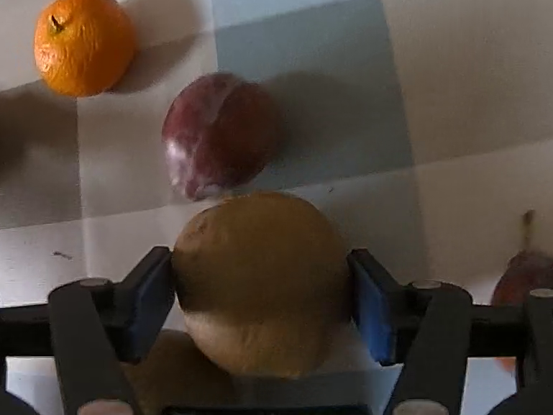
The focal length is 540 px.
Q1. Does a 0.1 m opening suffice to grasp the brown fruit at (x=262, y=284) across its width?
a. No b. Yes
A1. b

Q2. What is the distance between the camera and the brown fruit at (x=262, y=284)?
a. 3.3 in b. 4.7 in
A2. b

